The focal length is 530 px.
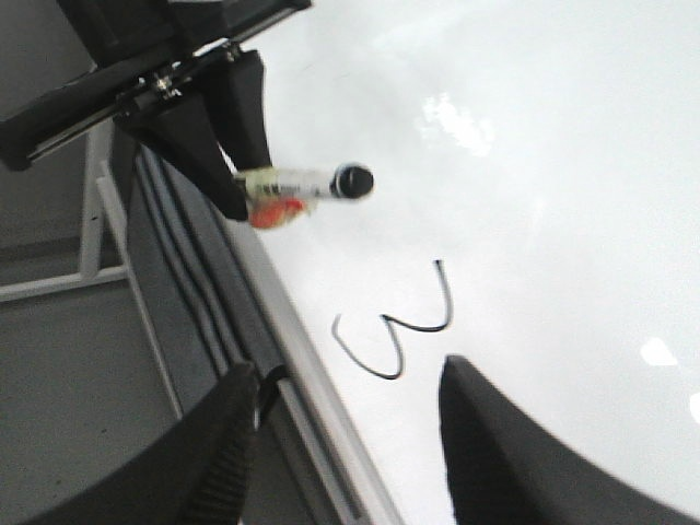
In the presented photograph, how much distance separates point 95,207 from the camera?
1017mm

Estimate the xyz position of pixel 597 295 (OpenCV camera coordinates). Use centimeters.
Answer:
(13.2, 2.4, 29.2)

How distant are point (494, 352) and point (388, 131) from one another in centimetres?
17.1

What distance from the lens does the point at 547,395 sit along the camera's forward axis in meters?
0.295

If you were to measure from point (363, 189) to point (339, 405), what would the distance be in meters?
0.190

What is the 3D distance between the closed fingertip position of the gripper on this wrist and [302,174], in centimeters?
13.8

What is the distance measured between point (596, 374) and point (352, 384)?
0.150 meters

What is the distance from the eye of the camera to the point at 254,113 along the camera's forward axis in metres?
0.258

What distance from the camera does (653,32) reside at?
0.308m

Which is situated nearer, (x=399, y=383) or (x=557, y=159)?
(x=557, y=159)

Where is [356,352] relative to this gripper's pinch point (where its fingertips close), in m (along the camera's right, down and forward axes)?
(0.000, 0.037, 0.244)

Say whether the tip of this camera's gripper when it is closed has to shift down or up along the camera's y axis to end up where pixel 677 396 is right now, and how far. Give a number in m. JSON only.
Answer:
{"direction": "down", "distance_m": 0.039}

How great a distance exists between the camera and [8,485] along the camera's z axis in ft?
3.132

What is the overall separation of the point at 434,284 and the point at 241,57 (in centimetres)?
18.0

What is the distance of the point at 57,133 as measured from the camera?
203 mm

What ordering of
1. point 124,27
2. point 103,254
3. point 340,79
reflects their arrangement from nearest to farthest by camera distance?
point 124,27 < point 340,79 < point 103,254

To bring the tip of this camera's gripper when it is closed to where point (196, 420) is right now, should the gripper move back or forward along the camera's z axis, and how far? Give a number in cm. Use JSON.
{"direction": "back", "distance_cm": 3.2}

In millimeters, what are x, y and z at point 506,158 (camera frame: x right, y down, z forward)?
(96, -58, 337)

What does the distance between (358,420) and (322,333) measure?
64 millimetres

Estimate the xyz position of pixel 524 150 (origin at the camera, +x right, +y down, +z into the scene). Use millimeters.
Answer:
(105, -62, 332)

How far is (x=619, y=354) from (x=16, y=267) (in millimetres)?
1228

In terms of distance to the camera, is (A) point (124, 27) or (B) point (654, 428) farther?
(B) point (654, 428)

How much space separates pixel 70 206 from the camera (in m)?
1.083

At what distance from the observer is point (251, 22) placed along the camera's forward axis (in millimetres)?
245

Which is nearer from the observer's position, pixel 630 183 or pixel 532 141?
pixel 630 183

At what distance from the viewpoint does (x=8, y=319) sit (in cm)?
113.7

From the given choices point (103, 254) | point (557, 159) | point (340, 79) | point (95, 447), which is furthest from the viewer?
point (103, 254)
